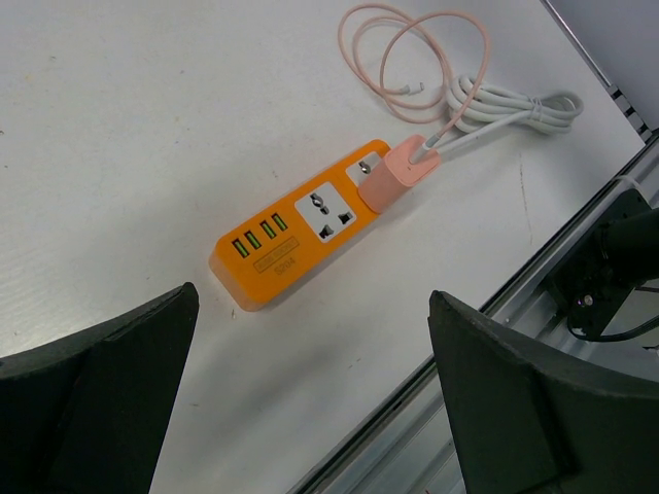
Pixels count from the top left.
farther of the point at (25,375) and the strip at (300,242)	strip at (300,242)
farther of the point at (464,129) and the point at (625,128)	point at (625,128)
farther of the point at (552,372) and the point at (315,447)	point at (315,447)
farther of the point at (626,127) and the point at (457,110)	point at (626,127)
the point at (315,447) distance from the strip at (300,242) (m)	0.132
